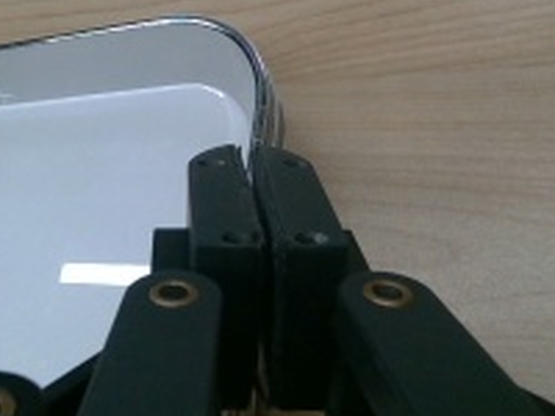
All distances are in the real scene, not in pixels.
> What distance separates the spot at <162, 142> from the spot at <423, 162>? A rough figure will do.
3 inches.
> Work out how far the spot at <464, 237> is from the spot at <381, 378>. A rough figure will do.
3 inches.
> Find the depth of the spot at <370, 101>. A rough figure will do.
6 inches.
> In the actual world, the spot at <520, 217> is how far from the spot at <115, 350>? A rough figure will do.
4 inches.
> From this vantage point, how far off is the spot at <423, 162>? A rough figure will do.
6 inches.
